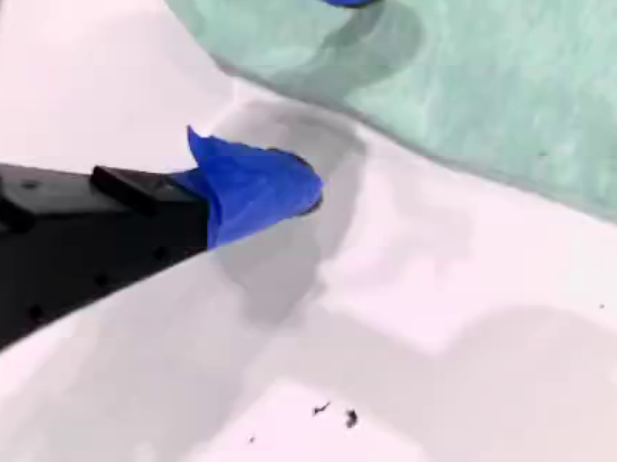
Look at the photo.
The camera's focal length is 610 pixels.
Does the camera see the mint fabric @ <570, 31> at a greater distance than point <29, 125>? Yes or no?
No
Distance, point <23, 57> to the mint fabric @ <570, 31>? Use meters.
~0.176 meters
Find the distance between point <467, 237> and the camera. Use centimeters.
~14.0 centimeters
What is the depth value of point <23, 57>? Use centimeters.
~21.6 centimeters
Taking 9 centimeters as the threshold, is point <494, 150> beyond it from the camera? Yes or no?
Yes
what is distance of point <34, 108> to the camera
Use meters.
~0.210 meters
